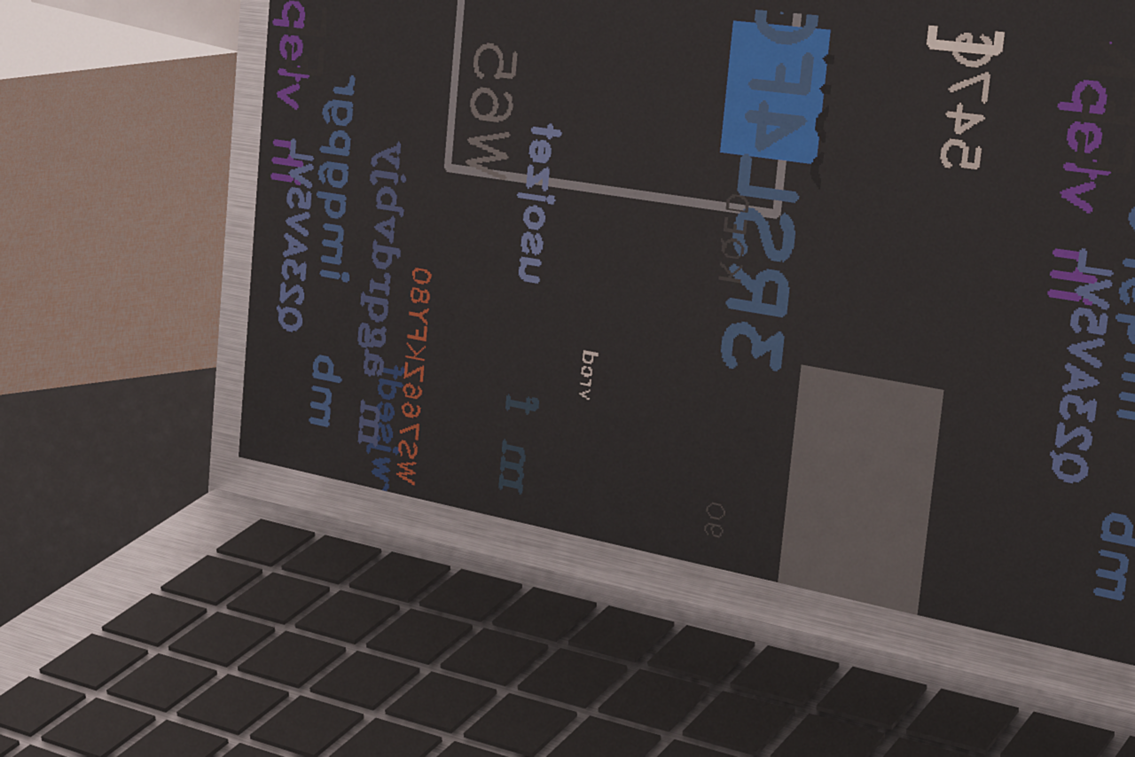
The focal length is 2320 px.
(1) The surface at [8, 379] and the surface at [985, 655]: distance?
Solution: 105.4 inches
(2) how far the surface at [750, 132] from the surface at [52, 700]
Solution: 7.2 inches
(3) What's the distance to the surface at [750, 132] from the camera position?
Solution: 18.6 inches
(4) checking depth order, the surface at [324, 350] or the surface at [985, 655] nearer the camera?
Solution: the surface at [985, 655]
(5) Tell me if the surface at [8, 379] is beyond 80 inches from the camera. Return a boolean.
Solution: true
